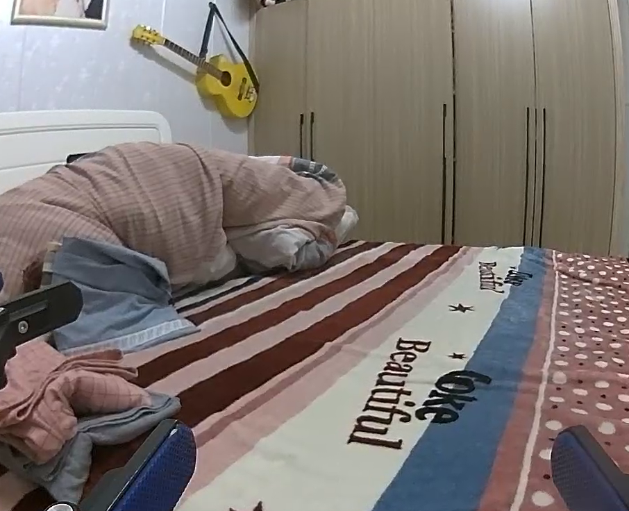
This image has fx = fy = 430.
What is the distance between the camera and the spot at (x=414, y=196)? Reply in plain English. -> The distance between the camera and the spot at (x=414, y=196) comes out to 2.21 metres.
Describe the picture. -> A bed with a striped and dotted cover holds a bunched-up quilt and some folded cloths, with a wardrobe and a yellow guitar behind it.
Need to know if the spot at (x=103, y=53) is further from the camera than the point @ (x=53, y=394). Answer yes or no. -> Yes.
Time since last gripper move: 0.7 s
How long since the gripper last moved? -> The gripper last moved 0.7 s ago.
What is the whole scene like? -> This is a bedroom seen from just above a bed, with gripper parts showing at the lower edges. The bed has a colorful cover with lettering, a rumpled pink quilt and some blue and pink cloths. Behind it are a white headboard, a tall light wood-toned wardrobe and a yellow guitar on the wall.
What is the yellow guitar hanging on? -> The wall beside the wardrobe.
